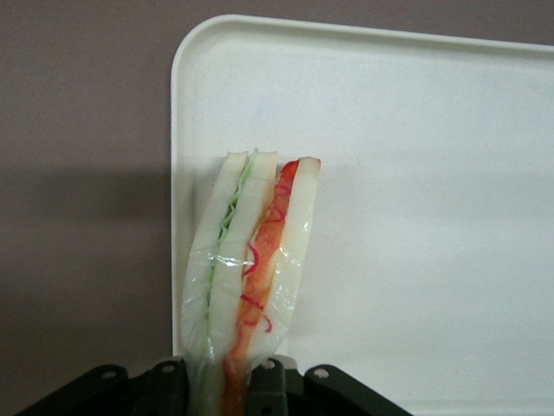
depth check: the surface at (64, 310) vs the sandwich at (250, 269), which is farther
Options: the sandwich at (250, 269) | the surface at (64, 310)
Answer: the surface at (64, 310)
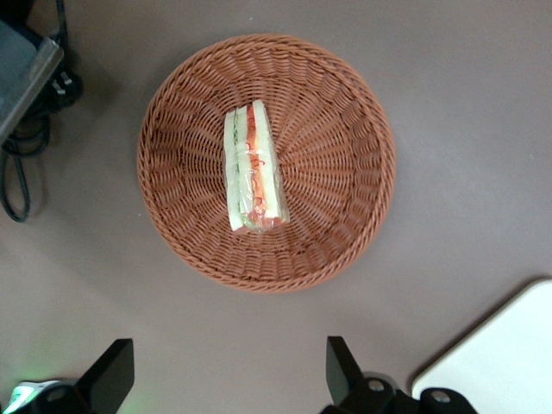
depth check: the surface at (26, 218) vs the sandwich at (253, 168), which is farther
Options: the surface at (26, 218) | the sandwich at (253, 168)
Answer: the surface at (26, 218)
